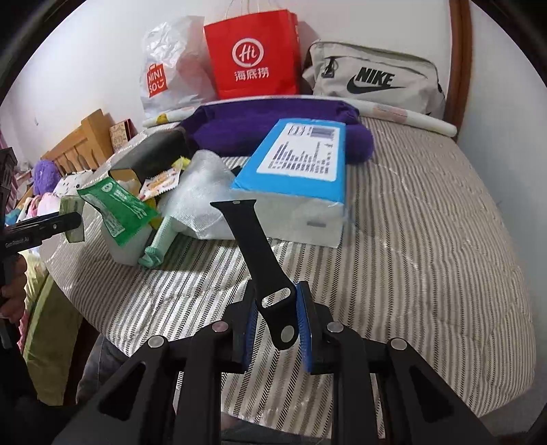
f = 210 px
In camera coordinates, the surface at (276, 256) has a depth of 18.4 centimetres.
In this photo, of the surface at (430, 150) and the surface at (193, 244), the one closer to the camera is the surface at (193, 244).
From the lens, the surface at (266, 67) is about 41.4 centimetres away.
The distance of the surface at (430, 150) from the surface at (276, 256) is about 35.9 centimetres.
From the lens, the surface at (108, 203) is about 16.1 centimetres away.
